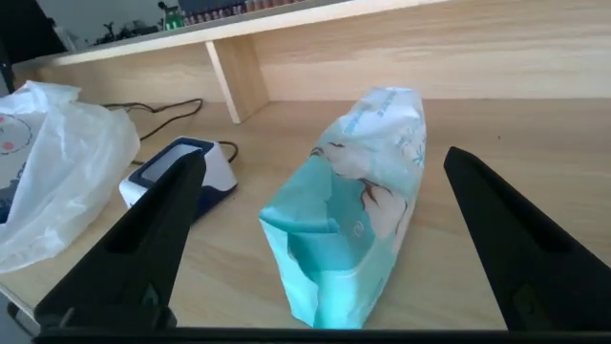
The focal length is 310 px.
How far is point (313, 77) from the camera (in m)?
0.58
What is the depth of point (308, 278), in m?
0.18
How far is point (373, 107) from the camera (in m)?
0.28
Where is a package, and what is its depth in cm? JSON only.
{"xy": [336, 215], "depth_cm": 17.8}
